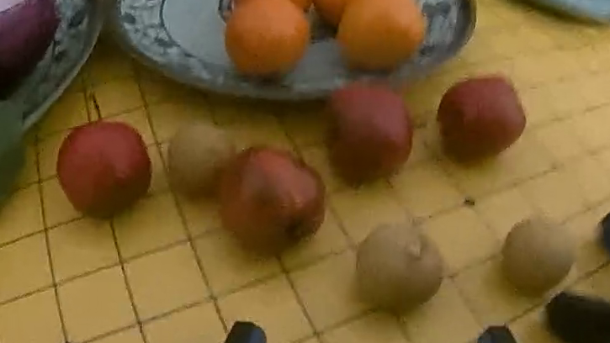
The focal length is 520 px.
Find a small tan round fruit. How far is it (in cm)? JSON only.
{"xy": [400, 269], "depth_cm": 13.9}
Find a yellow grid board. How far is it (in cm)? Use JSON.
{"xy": [35, 329], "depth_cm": 12.8}
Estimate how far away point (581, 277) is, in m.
0.171
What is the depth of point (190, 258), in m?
0.152
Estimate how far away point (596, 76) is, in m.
0.249
